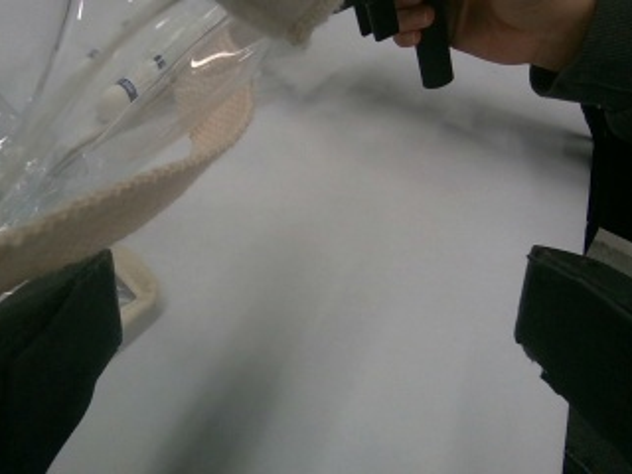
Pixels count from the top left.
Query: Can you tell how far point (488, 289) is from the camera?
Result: around 23.6 centimetres
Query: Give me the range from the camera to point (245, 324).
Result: around 17.8 centimetres
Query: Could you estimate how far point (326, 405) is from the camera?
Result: around 16.4 centimetres
